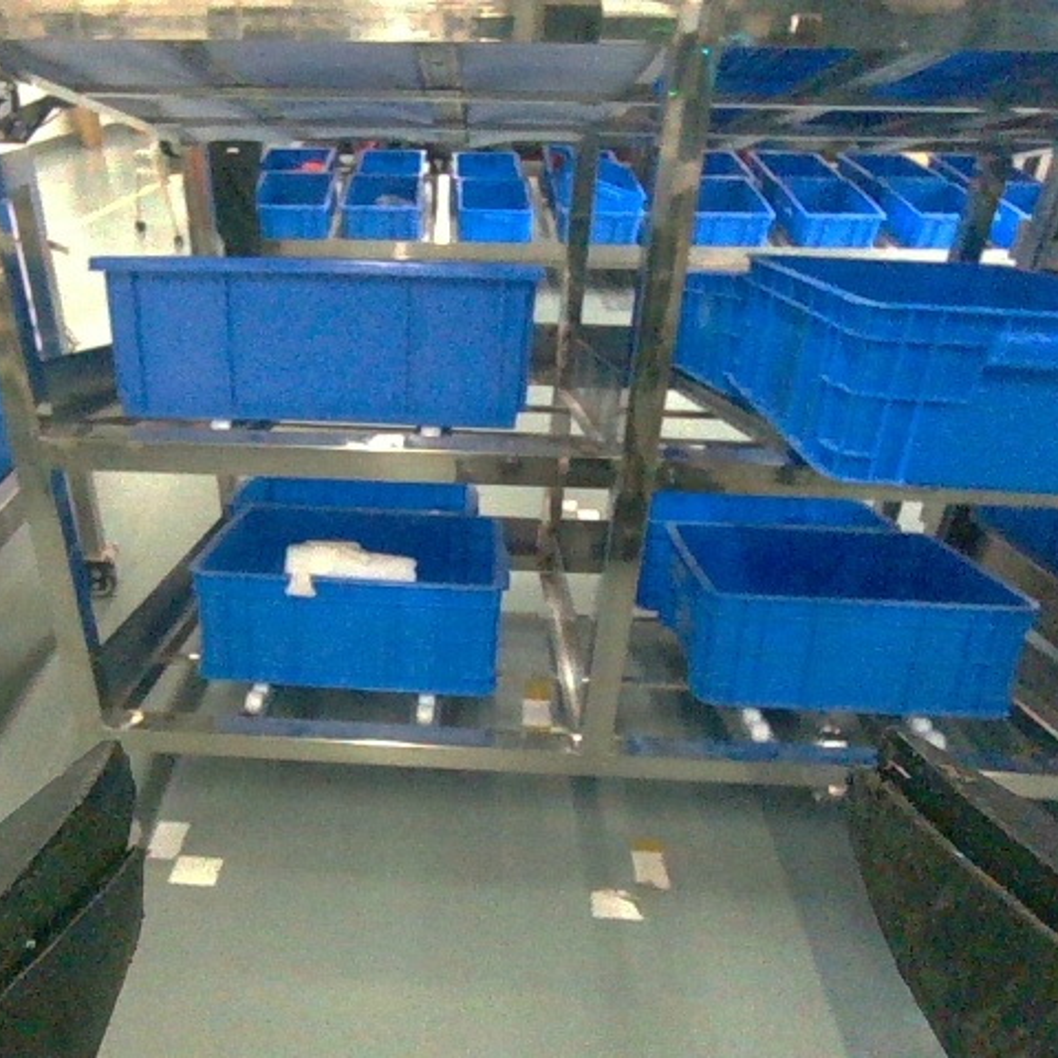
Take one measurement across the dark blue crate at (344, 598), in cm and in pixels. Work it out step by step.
Real size ≈ 40.0 cm
Edge pixels: (198, 591), (499, 607)
Apparent size = √((499 - 198)² + (607 - 591)²) = 301 px
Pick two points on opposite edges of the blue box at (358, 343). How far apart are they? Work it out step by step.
Real size ≈ 44.8 cm
Edge pixels: (113, 336), (530, 348)
Apparent size = √((530 - 113)² + (348 - 336)²) = 417 px
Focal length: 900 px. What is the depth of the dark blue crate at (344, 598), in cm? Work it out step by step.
Depth = focal length · real size / apparent size = 900 · 40.0 / 301 = 119.6 cm
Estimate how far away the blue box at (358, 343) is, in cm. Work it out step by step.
Depth = focal length · real size / apparent size = 900 · 44.8 / 417 = 96.7 cm
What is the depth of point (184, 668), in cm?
144.7
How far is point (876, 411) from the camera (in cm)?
78.2
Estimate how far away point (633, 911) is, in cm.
125.1
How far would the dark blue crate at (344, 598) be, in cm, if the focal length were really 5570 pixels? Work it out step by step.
Depth = focal length · real size / apparent size = 5570 · 40.0 / 301 = 740.2 cm
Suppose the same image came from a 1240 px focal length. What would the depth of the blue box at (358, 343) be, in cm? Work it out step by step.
Depth = focal length · real size / apparent size = 1240 · 44.8 / 417 = 133.2 cm
